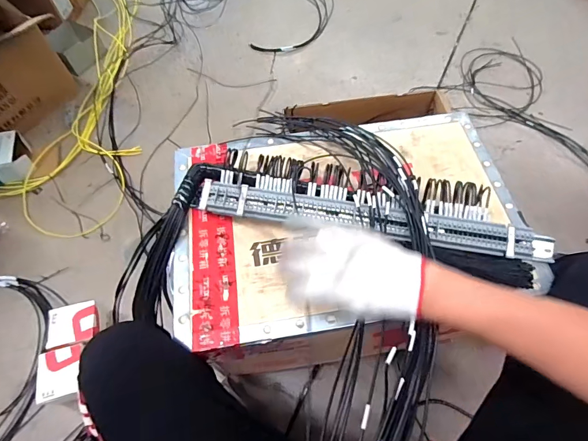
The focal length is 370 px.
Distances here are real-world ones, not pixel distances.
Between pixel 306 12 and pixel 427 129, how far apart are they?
116.6 centimetres

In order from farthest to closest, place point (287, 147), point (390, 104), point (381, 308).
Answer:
point (390, 104), point (287, 147), point (381, 308)

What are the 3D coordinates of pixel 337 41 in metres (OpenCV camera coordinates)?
(0.175, -0.717, 1.430)

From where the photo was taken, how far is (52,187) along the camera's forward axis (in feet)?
3.596

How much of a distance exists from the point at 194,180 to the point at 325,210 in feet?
0.664

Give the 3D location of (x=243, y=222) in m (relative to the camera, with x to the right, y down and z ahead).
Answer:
(-0.075, 0.003, 0.554)

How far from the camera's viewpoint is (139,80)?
129.3cm

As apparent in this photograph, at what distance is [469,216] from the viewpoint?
51.4 centimetres

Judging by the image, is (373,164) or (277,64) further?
(277,64)

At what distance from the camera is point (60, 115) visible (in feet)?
4.000

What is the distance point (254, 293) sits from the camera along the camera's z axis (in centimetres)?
50.8

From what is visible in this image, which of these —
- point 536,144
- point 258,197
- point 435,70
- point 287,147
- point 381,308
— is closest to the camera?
point 381,308

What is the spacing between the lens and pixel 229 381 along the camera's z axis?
81.6 cm

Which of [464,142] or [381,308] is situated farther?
[464,142]

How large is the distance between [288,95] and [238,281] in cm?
89.5

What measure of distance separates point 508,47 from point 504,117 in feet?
1.147

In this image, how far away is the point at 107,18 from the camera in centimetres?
149.4

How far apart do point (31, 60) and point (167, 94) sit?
397 millimetres

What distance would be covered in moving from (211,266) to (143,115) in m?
0.911

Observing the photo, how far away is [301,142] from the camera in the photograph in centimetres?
62.8

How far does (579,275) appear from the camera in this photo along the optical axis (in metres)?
0.492

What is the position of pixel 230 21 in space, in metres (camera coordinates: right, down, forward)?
(-0.261, -0.817, 1.464)

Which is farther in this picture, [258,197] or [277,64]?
[277,64]
